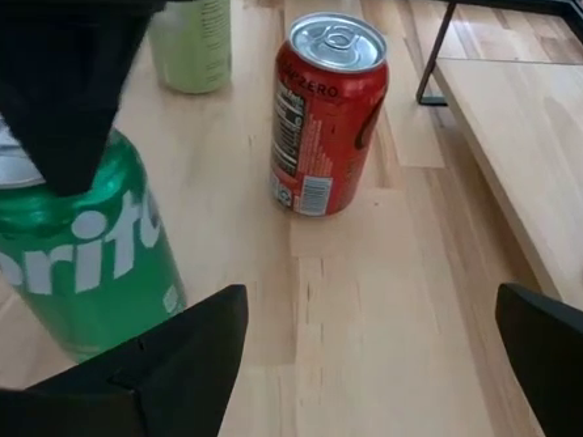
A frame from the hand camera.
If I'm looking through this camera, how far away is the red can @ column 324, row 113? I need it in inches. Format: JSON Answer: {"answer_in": 9.0}
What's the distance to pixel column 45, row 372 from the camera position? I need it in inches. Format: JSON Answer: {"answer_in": 9.2}
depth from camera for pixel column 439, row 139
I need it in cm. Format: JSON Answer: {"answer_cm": 37.3}
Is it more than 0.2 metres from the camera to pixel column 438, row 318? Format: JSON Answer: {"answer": true}
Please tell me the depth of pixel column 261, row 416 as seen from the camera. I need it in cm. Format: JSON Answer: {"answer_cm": 22.6}
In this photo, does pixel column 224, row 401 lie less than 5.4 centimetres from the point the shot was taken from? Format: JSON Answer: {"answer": false}
